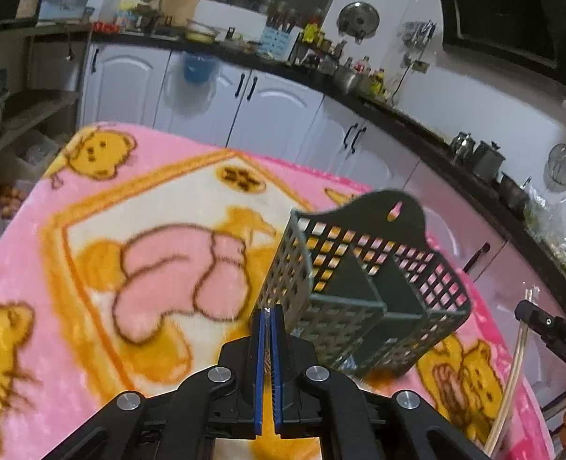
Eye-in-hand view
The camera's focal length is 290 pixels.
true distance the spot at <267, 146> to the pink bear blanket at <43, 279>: 1.46 m
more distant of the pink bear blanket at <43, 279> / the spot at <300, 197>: the spot at <300, 197>
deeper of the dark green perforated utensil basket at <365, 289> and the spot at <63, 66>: the spot at <63, 66>
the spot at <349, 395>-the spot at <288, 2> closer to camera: the spot at <349, 395>
